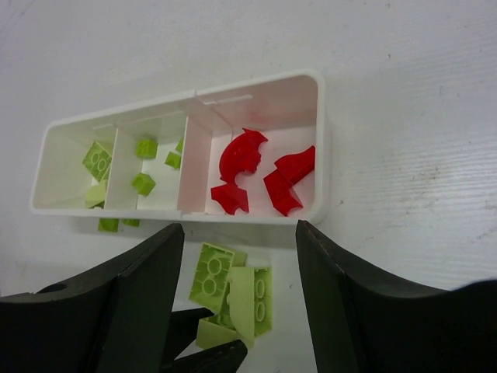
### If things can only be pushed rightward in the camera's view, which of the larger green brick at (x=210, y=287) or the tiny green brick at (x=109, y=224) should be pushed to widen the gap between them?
the larger green brick

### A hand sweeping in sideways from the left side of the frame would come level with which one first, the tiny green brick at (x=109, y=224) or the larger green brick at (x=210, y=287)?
the tiny green brick

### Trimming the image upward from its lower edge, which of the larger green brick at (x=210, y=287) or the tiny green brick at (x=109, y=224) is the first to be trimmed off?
the larger green brick

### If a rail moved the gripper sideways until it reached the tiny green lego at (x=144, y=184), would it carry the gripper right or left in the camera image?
left

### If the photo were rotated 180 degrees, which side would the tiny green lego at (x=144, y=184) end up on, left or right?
right

